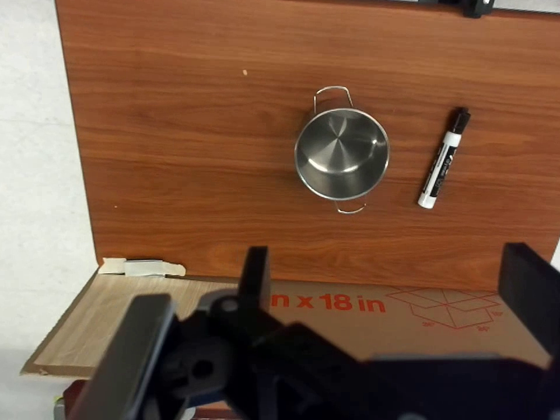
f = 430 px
1. what is distance of the cup near (341,154) to the camera
(Unit: mm) Just the number.
494
2. what depth is the spot at pixel (330,330) at
(Unit: mm) Just the number.
514
3. please estimate depth for the spot at pixel (353,129)
(Unit: mm) Just the number.
479
4. Please compute the straight-line distance between the cup near (341,154) and the spot at pixel (223,78). (Unit: mm) Just the number.
156
5. What's the distance to the spot at pixel (276,50) from the camera position? (Unit: mm) Just the number.
452
6. Tell me how far into the scene the spot at pixel (446,51) sits, measured from the camera. (Unit: mm) Just the number.
440
